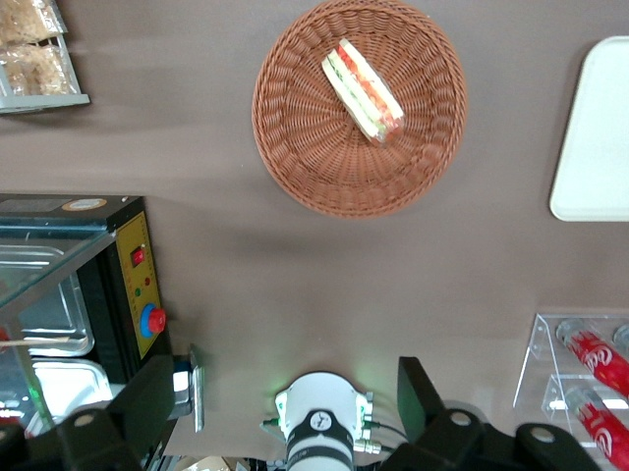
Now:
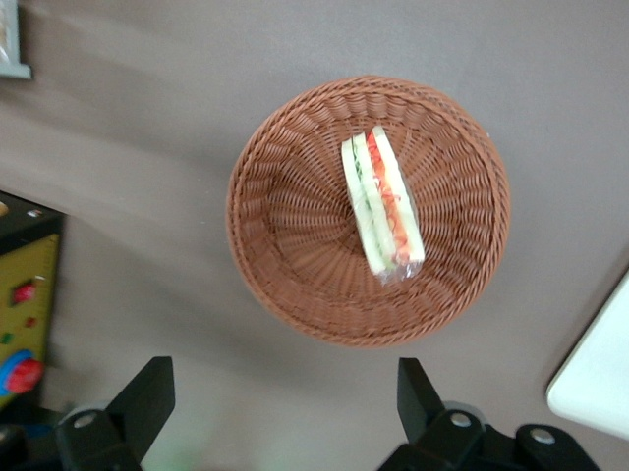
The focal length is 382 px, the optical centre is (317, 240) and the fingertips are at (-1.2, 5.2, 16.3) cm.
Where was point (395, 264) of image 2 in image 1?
[384, 124]
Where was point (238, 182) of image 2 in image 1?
[258, 118]
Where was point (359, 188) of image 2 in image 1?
[343, 87]
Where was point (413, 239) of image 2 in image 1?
[391, 104]
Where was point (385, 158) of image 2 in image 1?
[355, 58]
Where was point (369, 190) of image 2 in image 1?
[350, 85]
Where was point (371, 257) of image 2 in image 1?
[367, 127]
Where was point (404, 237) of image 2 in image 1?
[384, 104]
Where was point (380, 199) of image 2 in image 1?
[360, 87]
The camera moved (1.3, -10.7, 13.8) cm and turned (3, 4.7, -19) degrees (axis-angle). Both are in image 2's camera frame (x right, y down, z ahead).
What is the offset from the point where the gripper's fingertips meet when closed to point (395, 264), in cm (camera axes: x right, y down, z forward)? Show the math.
Same point in image 1: (384, 124)
Lens distortion: small
With the camera's turn undone = (384, 124) rotated by (-3, -4.7, 19) degrees = (382, 169)
Parallax in y = 169 - 264 = -95 px
Pixels from centre = 169 - 240 = -71 px
Depth = (focal length × move down - pixels from centre × move ahead) / parallax = (382 × (-10.7) - (-71) × 13.8) / (-95) = (-4087.4 - (-979.8)) / (-95) = -3107.6 / (-95) = 32.7 cm
Right of the camera = (x - centre x) × depth / focal length = (395 - 317) × 32.7 / 382 = 6.7 cm
Down from the camera = (y - centre y) × depth / focal length = (264 - 240) × 32.7 / 382 = 2.1 cm
From the fingertips = (right, down, depth) - fingertips = (6.7, 2.1, 32.7) - (-1.2, 5.2, 16.3) = (7.9, -3.1, 16.4) cm
If I closed now, would that point be between the fingertips? no
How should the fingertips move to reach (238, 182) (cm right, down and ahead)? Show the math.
Same point in image 1: (258, 118)
Lens distortion: small
With the camera's turn undone = (258, 118) rotated by (-3, -4.7, 19) degrees = (267, 121)
Parallax in y = 121 - 182 = -61 px
Pixels from centre = 121 - 240 = -119 px
Depth = (focal length × move down - pixels from centre × move ahead) / parallax = (382 × (-10.7) - (-119) × 13.8) / (-61) = (-4087.4 - (-1642.2)) / (-61) = -2445.2 / (-61) = 40.1 cm
Right of the camera = (x - centre x) × depth / focal length = (238 - 317) × 40.1 / 382 = -8.3 cm
Down from the camera = (y - centre y) × depth / focal length = (182 - 240) × 40.1 / 382 = -6.1 cm
From the fingertips = (right, down, depth) - fingertips = (-8.3, -6.1, 40.1) - (-1.2, 5.2, 16.3) = (-7.1, -11.3, 23.8) cm
If I closed now, would that point be between the fingertips? no
